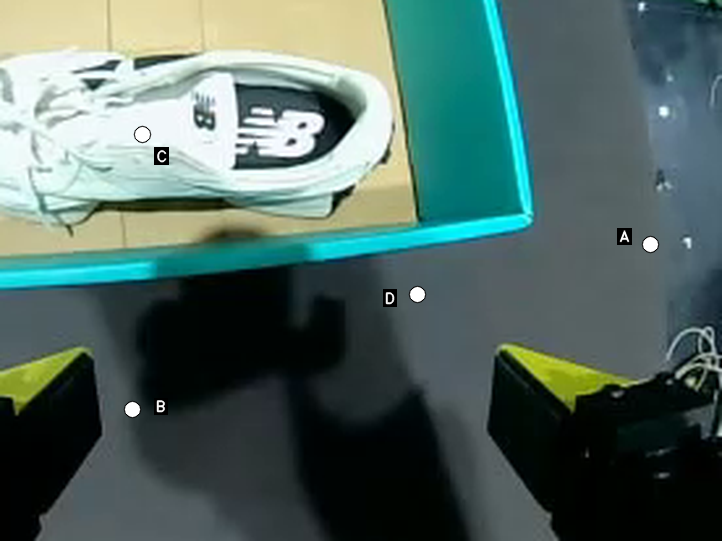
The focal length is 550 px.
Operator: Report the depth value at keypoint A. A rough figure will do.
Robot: 50 cm
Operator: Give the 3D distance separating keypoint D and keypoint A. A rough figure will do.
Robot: 26 cm
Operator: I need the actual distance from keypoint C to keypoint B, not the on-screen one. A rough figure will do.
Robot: 20 cm
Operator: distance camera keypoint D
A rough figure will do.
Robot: 42 cm
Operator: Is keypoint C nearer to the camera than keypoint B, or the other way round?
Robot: keypoint C
